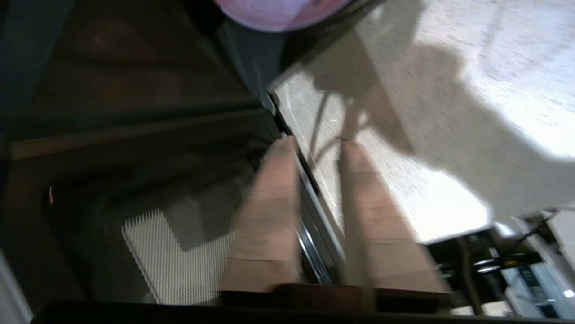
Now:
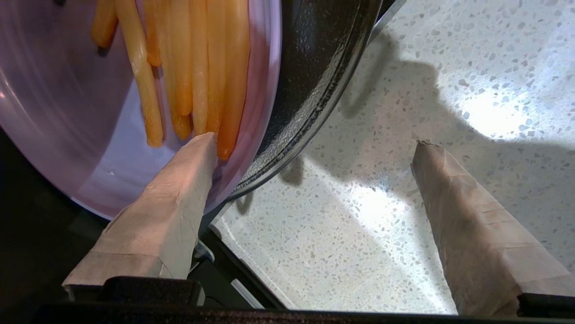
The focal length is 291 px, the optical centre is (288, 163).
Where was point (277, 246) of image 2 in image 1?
[323, 116]
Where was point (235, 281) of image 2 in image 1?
[283, 136]
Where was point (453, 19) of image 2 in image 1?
out of view
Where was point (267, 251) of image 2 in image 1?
[313, 120]
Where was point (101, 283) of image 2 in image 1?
on the gripper
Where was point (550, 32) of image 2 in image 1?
out of view
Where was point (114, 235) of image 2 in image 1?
on the gripper
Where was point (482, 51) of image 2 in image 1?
out of view
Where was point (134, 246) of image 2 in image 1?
on the gripper
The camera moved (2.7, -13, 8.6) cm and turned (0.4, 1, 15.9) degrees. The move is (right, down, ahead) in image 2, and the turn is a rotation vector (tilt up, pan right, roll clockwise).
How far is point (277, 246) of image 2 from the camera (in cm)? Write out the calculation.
Same point in image 1: (323, 116)
Lens distortion: small
With the camera's turn undone = (323, 116) rotated by (-0.4, -1, -15.9) degrees = (304, 111)
Parallax in y = 111 - 246 = -135 px
Pixels from centre = 111 - 163 = -52 px
Depth = (focal length * move down - pixels from centre * move ahead) / parallax = (291 * (-13) - (-52) * 8.6) / (-135) = (-3783 - (-447.2)) / (-135) = -3335.8 / (-135) = 24.7 cm
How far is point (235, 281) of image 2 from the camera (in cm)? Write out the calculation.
Same point in image 1: (283, 136)
Lens distortion: small
With the camera's turn undone = (283, 136) rotated by (-0.4, -1, -15.9) degrees = (271, 141)
Parallax in y = 141 - 281 = -140 px
Pixels from centre = 141 - 163 = -22 px
Depth = (focal length * move down - pixels from centre * move ahead) / parallax = (291 * (-13) - (-22) * 8.6) / (-140) = (-3783 - (-189.2)) / (-140) = -3593.8 / (-140) = 25.7 cm
